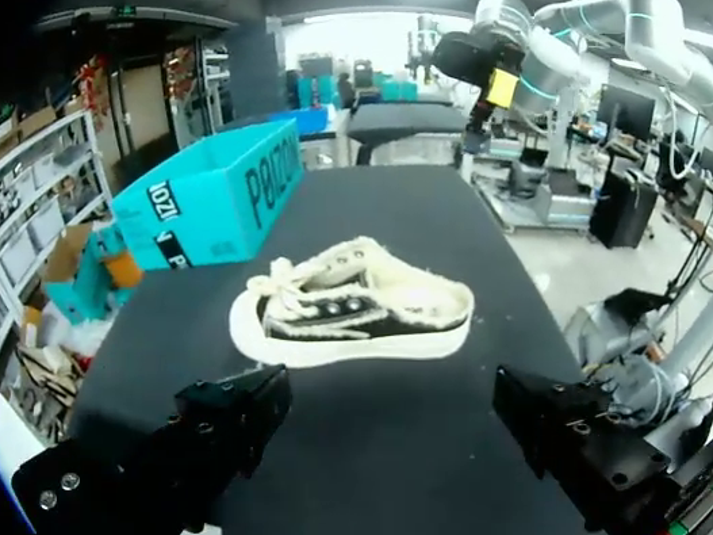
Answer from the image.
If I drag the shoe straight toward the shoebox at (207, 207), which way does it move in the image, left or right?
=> left
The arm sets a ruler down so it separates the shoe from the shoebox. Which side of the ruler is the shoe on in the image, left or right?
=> right
